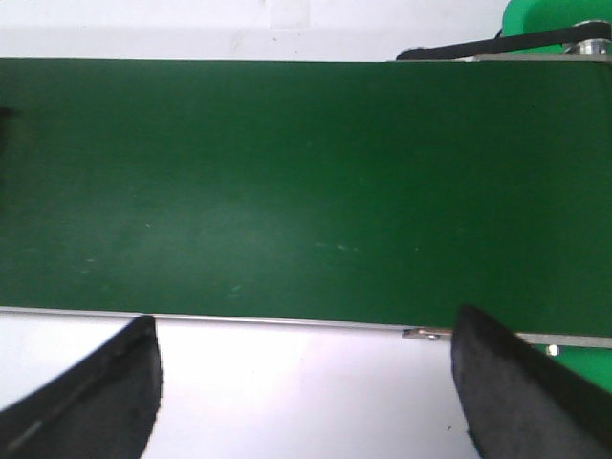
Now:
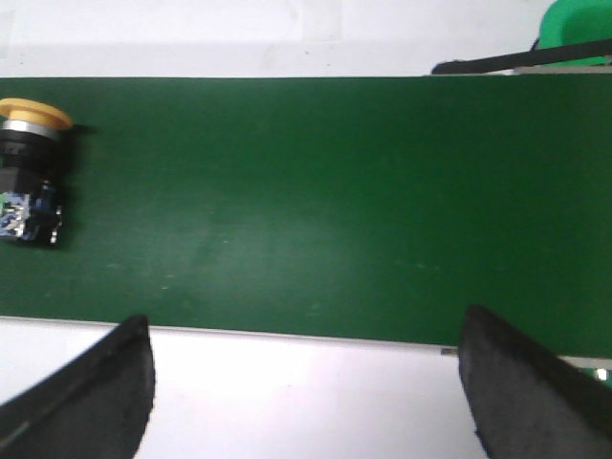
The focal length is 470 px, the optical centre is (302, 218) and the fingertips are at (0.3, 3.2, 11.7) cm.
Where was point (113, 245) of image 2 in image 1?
[33, 229]
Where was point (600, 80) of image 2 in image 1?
[558, 68]
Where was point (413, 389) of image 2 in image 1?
[375, 373]
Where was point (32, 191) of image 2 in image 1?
out of view
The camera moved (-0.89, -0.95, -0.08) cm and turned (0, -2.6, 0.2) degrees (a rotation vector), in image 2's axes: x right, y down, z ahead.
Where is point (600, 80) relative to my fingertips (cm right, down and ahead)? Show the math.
In image 1: (558, 68)
Lens distortion: small
With the camera's turn undone = (558, 68) rotated by (0, 2.6, -0.2) degrees = (586, 63)
Disparity in y = 63 − 80 = -17 px
Pixels from centre = 63 − 218 = -155 px
Depth = (focal length × move down − pixels from centre × move ahead) / disparity = (470 × (-0.95) − (-155) × (-0.08)) / (-17) = (-446.5 − 12.4) / (-17) = -458.9 / (-17) = 27.0 cm
Right of the camera ≈ 16.9 cm
Down from the camera ≈ -7.8 cm
From the fingertips = (right, down, depth) − fingertips = (16.9, -7.8, 27.0) − (0.3, 3.2, 11.7) = (16.6, -11.0, 15.3) cm
Between the fingers? no
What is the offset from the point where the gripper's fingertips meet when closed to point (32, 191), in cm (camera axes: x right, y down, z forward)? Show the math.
In image 1: out of view, so can't triangulate
Depth ≈ 26.7 cm
Right of the camera = (x − centre x) × depth / focal length = (32 − 302) × 26.7 / 470 = -15.3 cm
Down from the camera = (y − centre y) × depth / focal length = (191 − 218) × 26.7 / 470 = -1.5 cm
From the fingertips = (right, down, depth) − fingertips = (-15.3, -1.5, 26.7) − (0.3, 3.2, 11.7) = (-15.6, -4.7, 15.0) cm
Between the fingers? no
